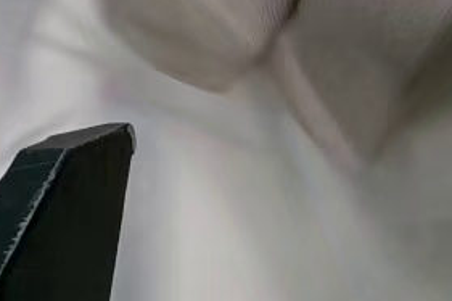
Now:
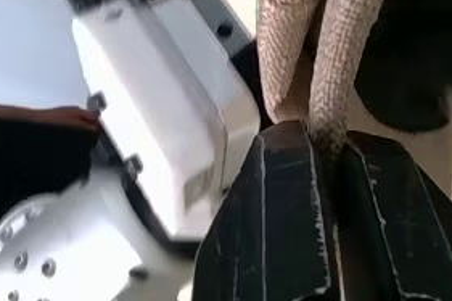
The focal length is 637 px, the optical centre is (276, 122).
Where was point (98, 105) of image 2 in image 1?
out of view
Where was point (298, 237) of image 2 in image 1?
on the gripper
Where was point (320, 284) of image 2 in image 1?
on the gripper
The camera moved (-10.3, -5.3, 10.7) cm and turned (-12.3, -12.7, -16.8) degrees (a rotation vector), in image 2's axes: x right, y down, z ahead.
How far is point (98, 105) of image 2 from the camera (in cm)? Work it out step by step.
Match in image 1: out of view, so can't triangulate
Estimated depth ~ 16.9 cm
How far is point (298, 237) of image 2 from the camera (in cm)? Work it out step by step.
Match in image 1: it moves with the camera, so can't triangulate
Estimated depth ~ 6.7 cm
